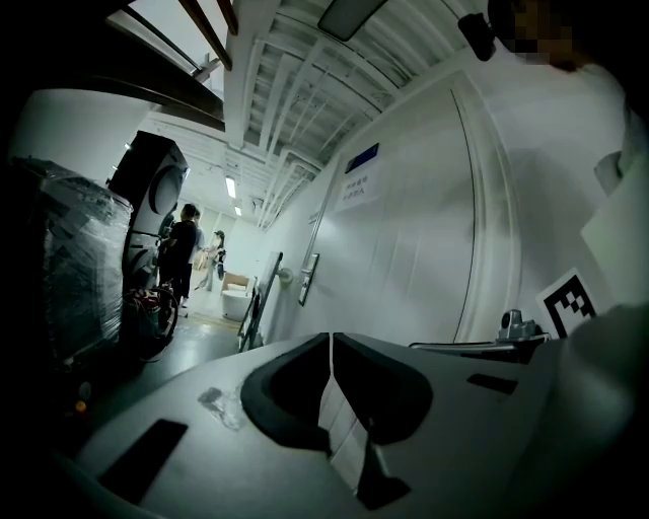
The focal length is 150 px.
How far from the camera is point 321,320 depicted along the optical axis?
0.68 meters

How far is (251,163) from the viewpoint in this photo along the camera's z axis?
2386 mm

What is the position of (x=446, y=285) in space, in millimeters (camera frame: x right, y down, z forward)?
(283, 63, 307)

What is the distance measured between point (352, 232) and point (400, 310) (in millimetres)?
418

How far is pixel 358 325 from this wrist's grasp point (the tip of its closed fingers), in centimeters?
43.8

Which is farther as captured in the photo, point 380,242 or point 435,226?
point 380,242

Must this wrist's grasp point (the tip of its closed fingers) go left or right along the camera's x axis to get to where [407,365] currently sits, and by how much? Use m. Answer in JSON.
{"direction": "right", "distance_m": 0.029}

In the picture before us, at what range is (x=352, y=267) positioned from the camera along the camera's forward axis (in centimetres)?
62.5

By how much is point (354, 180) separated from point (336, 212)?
0.715 feet

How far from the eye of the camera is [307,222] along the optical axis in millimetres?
1444

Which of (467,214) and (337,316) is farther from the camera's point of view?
(337,316)

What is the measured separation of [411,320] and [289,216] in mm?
2403

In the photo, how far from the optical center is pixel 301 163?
1.69m

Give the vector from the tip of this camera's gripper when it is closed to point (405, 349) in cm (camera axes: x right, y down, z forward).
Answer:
(3.5, -0.3, -3.7)

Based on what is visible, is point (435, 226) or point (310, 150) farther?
point (310, 150)

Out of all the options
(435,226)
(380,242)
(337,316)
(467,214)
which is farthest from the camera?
(337,316)

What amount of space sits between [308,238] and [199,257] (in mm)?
4770

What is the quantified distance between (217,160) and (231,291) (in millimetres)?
2557

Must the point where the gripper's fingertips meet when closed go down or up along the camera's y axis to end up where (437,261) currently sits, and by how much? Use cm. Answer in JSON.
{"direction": "up", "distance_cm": 4.8}

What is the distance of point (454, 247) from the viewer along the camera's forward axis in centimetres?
31.3

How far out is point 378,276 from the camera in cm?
49.7

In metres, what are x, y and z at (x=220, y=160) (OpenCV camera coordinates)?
(-2.026, -1.872, 2.278)

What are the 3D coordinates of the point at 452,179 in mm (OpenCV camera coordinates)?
(371, -233, 348)

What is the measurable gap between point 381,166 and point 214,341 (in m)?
2.05

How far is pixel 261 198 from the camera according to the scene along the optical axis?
384.2 centimetres

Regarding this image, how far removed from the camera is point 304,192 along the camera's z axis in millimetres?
2108

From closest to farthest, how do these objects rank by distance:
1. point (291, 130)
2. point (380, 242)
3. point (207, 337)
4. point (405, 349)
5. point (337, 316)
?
point (405, 349) → point (380, 242) → point (337, 316) → point (207, 337) → point (291, 130)
